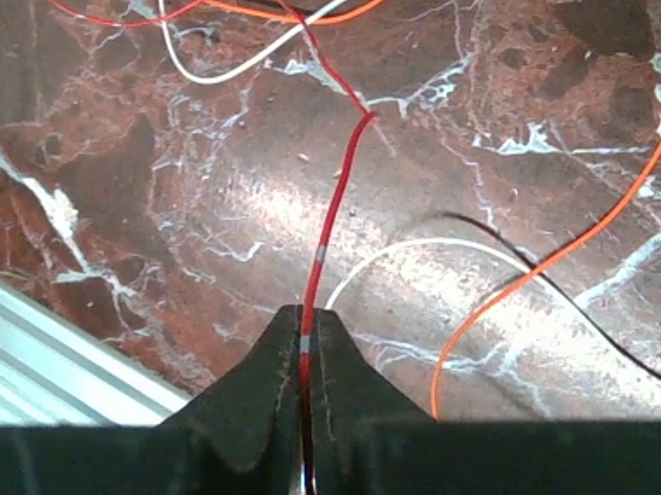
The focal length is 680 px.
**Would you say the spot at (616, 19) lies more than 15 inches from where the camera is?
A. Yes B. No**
B

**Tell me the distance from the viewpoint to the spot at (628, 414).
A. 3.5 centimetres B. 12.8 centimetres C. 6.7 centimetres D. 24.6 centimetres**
D

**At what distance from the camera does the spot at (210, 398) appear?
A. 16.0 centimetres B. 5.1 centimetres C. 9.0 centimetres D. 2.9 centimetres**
C

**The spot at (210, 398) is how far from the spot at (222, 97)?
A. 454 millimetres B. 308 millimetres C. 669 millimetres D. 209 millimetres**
D

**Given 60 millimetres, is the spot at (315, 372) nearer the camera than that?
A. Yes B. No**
B

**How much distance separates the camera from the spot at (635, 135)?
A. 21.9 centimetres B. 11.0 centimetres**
A

